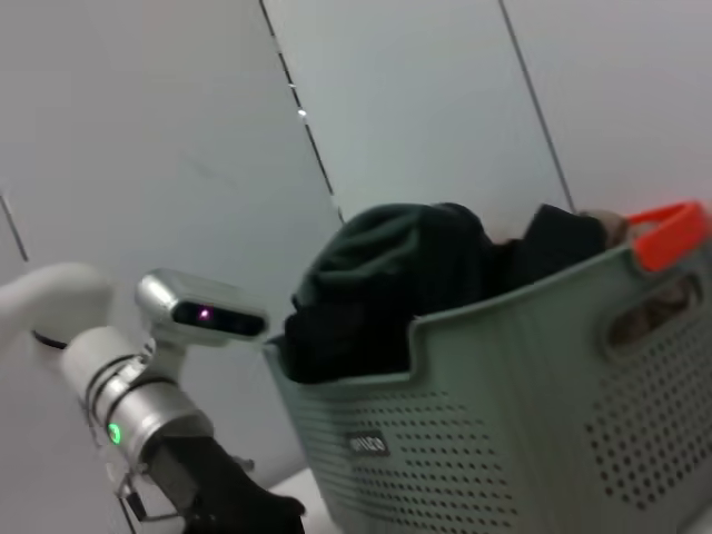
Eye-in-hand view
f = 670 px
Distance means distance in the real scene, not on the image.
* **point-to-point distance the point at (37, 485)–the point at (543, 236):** 59.2 centimetres
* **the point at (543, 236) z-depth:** 51.7 centimetres
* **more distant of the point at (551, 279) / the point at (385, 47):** The point at (385, 47)
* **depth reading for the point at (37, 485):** 73.0 centimetres
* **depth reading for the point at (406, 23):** 73.3 centimetres
